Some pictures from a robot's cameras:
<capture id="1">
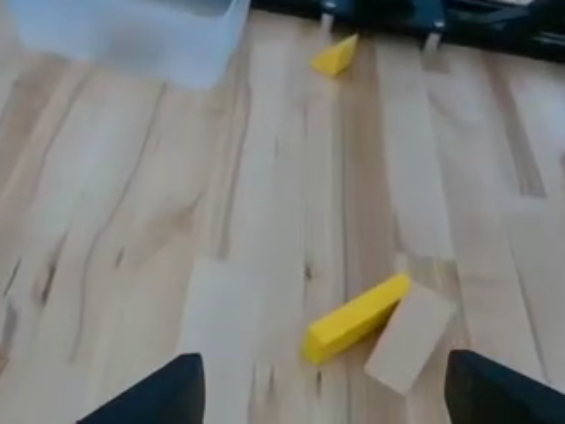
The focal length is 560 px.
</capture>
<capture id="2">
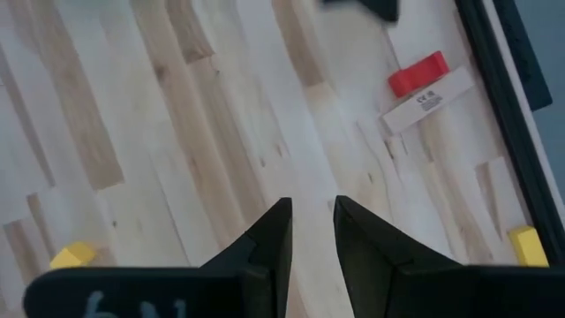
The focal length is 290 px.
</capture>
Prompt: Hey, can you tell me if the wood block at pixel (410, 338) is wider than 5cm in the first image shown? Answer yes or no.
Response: No.

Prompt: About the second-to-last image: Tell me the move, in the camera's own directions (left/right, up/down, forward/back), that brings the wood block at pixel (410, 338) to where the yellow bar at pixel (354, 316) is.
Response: 3.1cm left / 1.3cm up / 0.1cm back.

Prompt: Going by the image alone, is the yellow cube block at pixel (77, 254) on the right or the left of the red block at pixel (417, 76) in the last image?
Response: Left.

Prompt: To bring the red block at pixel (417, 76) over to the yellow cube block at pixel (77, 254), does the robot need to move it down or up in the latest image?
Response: Down.

